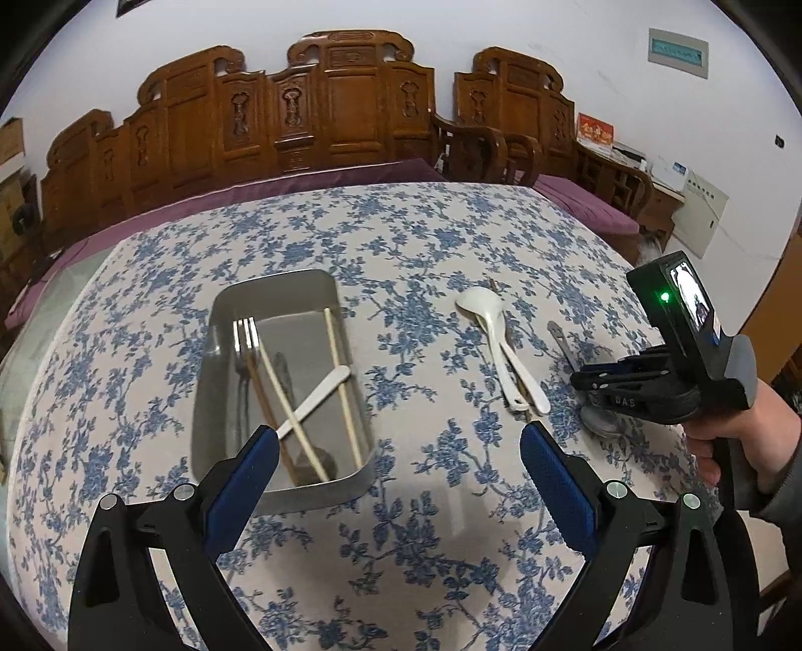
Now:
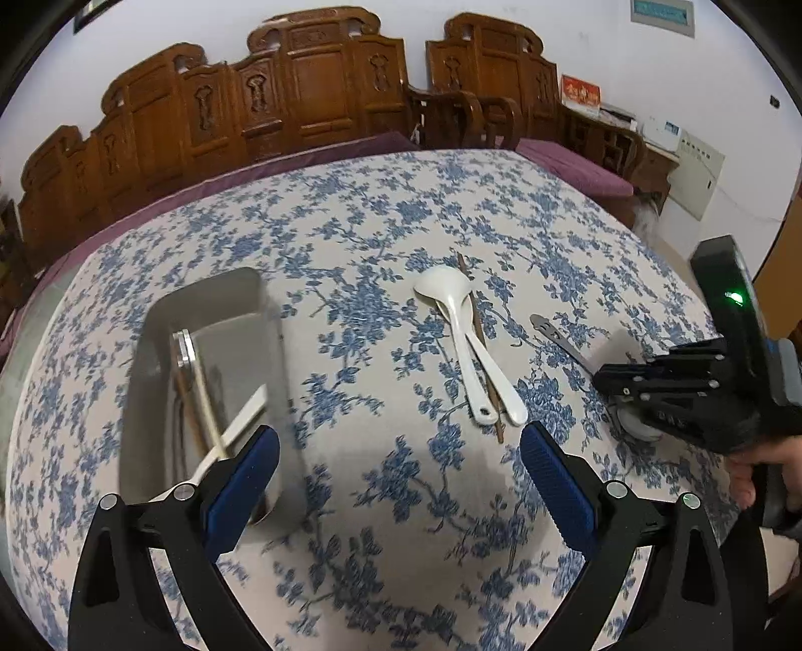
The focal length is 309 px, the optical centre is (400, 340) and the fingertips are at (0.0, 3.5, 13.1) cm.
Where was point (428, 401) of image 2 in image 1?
[472, 393]
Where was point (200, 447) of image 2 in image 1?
[269, 422]
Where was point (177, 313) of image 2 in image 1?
[242, 302]
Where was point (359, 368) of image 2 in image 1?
[414, 364]
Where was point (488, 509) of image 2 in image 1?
[522, 478]
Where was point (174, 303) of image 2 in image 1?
[240, 293]
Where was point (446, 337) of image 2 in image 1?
[484, 345]
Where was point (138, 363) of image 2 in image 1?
[204, 344]
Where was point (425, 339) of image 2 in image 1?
[467, 345]
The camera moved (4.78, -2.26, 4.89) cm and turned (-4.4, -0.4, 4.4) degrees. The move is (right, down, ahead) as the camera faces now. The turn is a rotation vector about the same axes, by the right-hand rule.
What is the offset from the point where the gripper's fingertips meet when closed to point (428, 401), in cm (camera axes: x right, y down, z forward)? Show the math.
Match in image 1: (472, 393)
Lens distortion: small
Without the rotation = (472, 393) rotated by (4.4, 0.4, -4.4) degrees = (477, 363)
Shift in x = 477 − 428 = 49 px
Pixels from centre = 477 − 400 = 77 px
Depth = (focal length × move right − pixels from centre × move ahead) / shift = (309 × 4.78 − 77 × 4.89) / 49 = (1477.02 − 376.53) / 49 = 1100.49 / 49 = 22.5 cm
Right of the camera = (x − centre x) × depth / focal length = (428 − 400) × 22.5 / 309 = 2.0 cm
Down from the camera = (y − centre y) × depth / focal length = (401 − 340) × 22.5 / 309 = 4.4 cm
Offset = (right, down, depth) − fingertips = (2.0, 4.4, 22.5) − (0.0, 3.5, 13.1) = (2.0, 0.9, 9.4) cm
Between the fingers? no
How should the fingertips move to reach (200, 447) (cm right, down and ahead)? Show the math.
Match in image 1: (269, 422)
Lens distortion: too large to triangulate
Depth ≈ 18.6 cm
Right of the camera ≈ -15.0 cm
Down from the camera ≈ 8.0 cm
Offset = (right, down, depth) − fingertips = (-15.0, 8.0, 18.6) − (0.0, 3.5, 13.1) = (-15.0, 4.5, 5.5) cm
Between the fingers? no
